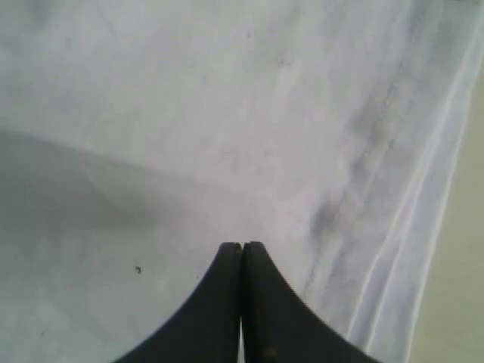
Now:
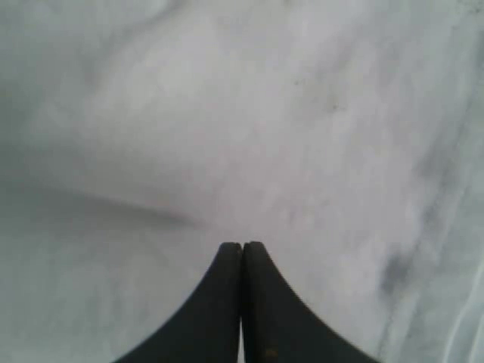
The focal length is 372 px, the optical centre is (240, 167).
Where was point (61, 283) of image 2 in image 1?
out of view
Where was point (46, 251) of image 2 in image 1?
out of view
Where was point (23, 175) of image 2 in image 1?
out of view
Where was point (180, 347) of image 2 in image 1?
on the gripper
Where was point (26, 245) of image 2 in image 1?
out of view
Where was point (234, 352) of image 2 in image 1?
on the gripper
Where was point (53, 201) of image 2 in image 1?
out of view
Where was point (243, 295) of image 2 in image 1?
on the gripper
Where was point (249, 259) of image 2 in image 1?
on the gripper
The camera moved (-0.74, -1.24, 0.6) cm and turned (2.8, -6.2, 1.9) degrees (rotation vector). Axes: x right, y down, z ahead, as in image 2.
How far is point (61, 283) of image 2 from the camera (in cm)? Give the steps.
Same point in image 1: out of view, so can't triangulate
Estimated depth ≈ 18.5 cm
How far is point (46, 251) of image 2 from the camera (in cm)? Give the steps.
Same point in image 1: out of view, so can't triangulate
Estimated depth ≈ 18.7 cm
